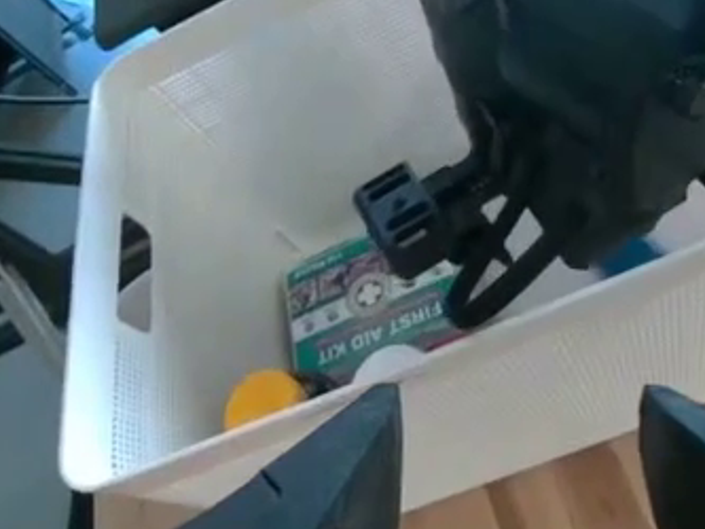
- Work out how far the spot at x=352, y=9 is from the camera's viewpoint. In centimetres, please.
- about 48 cm
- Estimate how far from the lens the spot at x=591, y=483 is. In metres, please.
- about 0.41 m
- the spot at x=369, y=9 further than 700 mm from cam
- no
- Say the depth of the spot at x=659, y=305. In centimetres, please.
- about 26 cm
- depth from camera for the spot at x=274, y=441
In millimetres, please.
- about 302 mm
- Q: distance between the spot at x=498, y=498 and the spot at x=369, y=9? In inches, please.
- about 14 in
